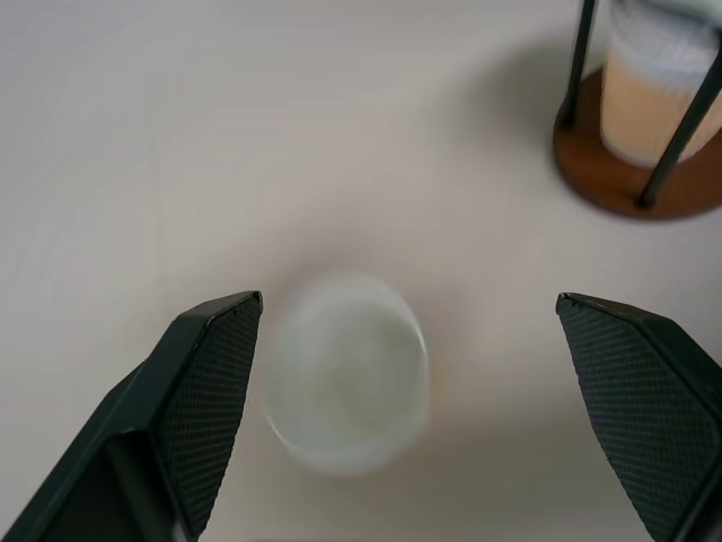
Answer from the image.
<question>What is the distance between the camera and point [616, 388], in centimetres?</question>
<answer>The depth is 8.0 centimetres.</answer>
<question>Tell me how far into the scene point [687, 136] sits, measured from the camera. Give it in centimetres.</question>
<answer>That's 18.3 centimetres.</answer>
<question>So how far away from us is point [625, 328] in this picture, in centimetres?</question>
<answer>About 7.7 centimetres.</answer>
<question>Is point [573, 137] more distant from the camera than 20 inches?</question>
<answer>nope</answer>
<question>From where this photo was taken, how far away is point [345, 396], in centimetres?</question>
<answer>About 22.6 centimetres.</answer>
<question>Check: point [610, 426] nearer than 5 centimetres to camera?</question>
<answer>nope</answer>
